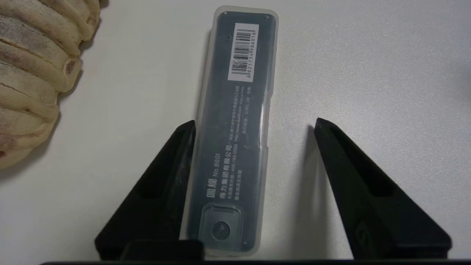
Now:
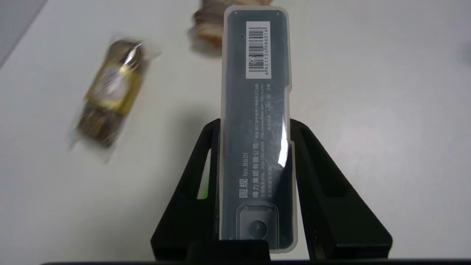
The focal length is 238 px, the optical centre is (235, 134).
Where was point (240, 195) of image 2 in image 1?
moved
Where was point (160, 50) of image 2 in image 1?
out of view
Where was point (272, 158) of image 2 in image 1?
moved
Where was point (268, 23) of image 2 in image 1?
moved
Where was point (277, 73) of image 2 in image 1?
moved
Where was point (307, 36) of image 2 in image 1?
[153, 109]
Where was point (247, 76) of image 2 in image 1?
moved
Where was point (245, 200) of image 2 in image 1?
moved
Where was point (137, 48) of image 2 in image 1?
out of view
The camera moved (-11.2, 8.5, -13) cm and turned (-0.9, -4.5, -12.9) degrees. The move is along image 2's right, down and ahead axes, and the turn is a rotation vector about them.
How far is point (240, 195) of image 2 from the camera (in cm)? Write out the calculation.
Match in image 1: it moved, so can't triangulate
Depth by eye ~ 9.3 cm
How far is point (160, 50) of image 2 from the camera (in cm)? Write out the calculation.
Match in image 1: out of view, so can't triangulate
Depth by eye ~ 27.7 cm
